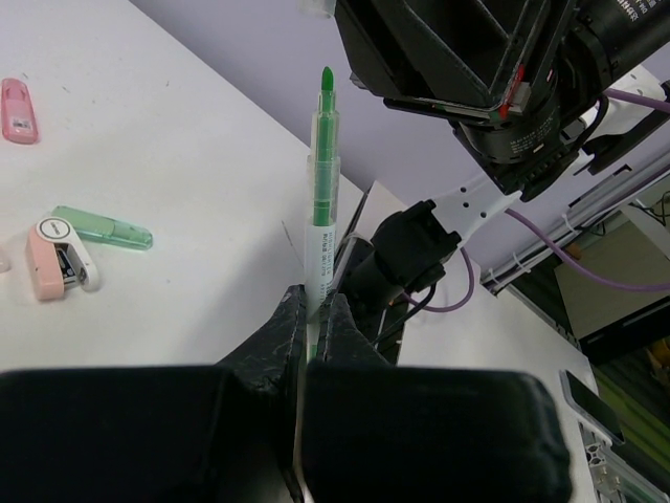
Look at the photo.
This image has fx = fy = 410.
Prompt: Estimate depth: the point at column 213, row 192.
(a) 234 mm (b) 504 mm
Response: b

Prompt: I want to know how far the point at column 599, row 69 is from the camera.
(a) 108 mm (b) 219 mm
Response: b

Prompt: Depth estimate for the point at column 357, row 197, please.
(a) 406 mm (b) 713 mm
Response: b

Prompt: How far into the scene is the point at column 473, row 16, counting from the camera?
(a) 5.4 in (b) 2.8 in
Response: a

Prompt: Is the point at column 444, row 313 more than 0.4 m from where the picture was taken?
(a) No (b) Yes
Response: b

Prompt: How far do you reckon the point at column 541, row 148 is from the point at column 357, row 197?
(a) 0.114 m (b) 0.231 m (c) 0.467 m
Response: c

